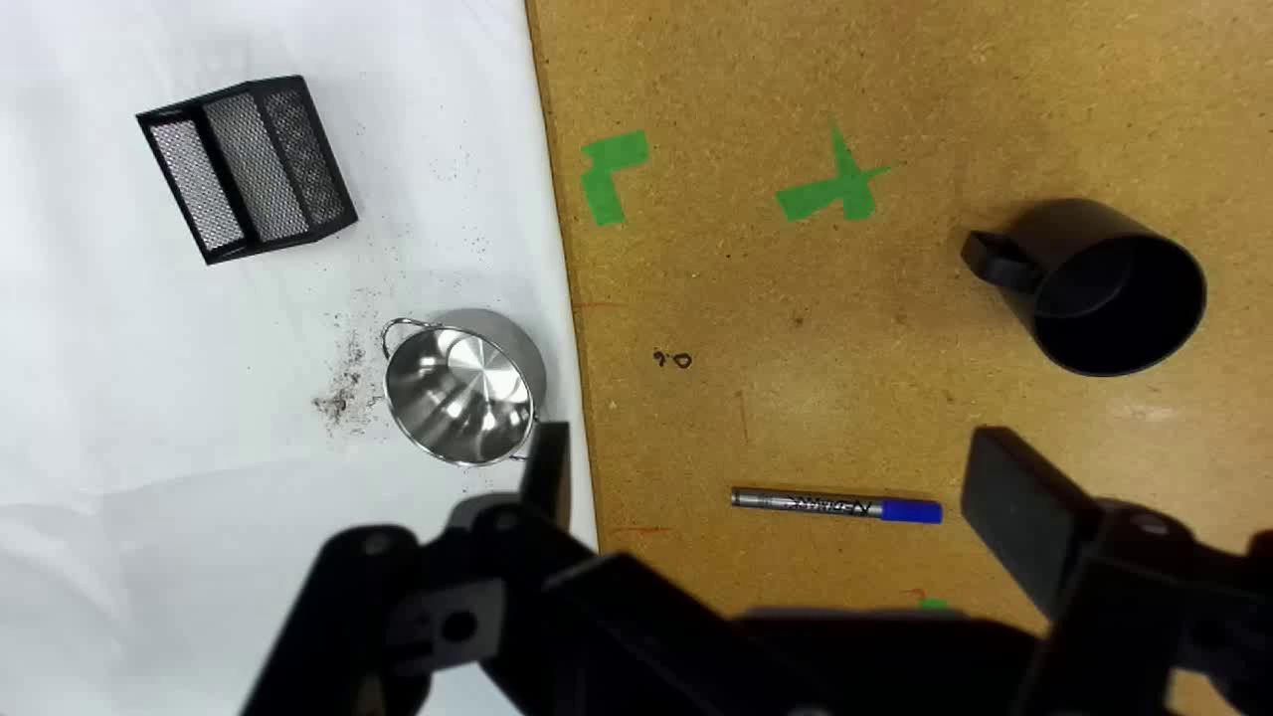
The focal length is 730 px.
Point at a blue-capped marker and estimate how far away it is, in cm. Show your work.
Position in the image: (835, 505)
Edges: (731, 498), (943, 513)
Span in pixels = sqrt((943 - 731)^2 + (513 - 498)^2) = 213 px
Physical span: about 16.3 cm
Depth = focal length * physical span / span in pixels = 730 * 16.3 / 213 = 55.9 cm
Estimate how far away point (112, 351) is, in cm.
66.0
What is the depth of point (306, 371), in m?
0.63
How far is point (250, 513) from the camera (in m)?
0.71
